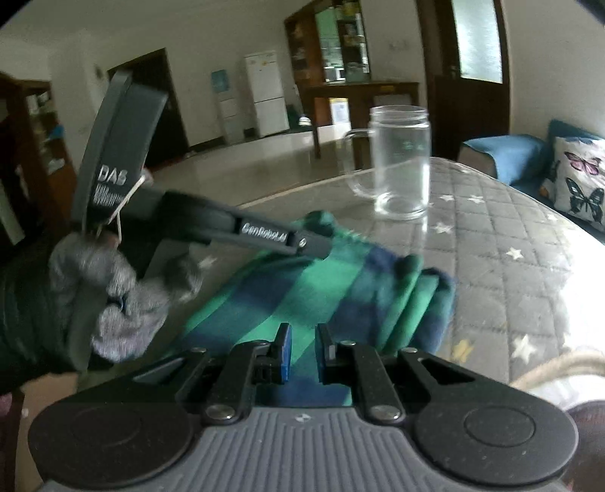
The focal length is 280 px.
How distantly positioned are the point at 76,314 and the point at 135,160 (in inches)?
3.83

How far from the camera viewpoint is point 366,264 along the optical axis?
9.40 inches

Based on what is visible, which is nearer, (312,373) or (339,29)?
(312,373)

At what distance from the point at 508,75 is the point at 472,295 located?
6.525ft

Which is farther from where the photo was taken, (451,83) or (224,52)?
(224,52)

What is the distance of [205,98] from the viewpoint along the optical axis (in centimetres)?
380.8

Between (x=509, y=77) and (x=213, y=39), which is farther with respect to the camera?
(x=213, y=39)

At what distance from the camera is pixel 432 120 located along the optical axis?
2.066m

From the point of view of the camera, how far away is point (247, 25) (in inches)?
129.08

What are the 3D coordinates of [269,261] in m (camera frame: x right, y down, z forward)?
(-0.028, -0.002, 0.248)

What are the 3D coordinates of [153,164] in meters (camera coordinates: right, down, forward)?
(-2.456, -1.645, 4.013)

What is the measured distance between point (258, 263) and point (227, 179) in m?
2.869

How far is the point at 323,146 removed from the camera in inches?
128.38

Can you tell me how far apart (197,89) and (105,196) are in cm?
477.5

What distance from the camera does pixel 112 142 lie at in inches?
4.44

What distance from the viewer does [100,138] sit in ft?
0.346

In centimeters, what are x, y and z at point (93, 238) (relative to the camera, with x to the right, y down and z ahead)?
(-12.2, -1.5, 13.3)

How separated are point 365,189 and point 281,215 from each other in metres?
0.147

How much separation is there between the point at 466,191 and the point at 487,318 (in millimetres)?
277

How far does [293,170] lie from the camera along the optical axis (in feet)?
8.969

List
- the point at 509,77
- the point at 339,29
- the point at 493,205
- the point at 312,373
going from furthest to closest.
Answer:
the point at 339,29 → the point at 509,77 → the point at 493,205 → the point at 312,373

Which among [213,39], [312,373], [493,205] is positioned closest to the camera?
[312,373]

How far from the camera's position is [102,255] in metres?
0.130
